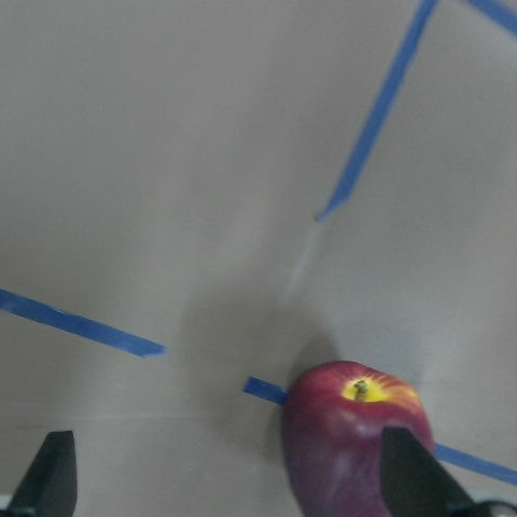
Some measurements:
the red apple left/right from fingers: right by 4 inches
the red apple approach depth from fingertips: 6 inches
